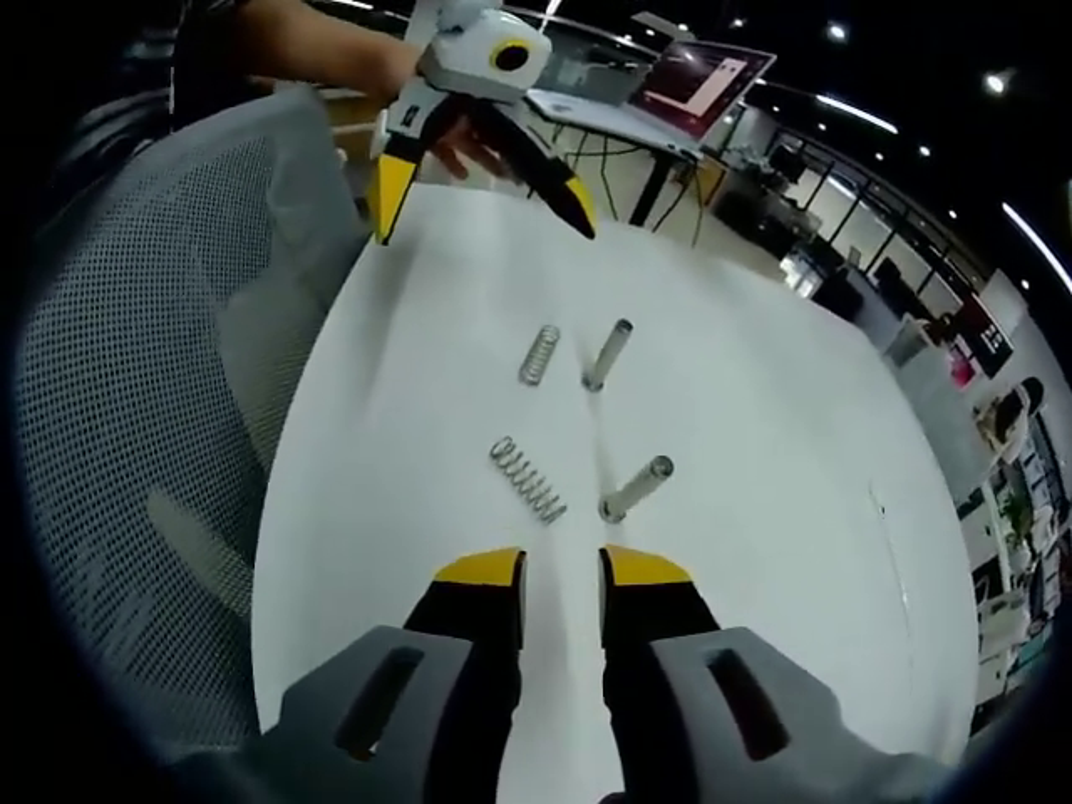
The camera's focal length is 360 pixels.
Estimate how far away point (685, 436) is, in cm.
25.4
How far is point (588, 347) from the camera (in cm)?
28.3
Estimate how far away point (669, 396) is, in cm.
27.6
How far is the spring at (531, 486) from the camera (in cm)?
20.4
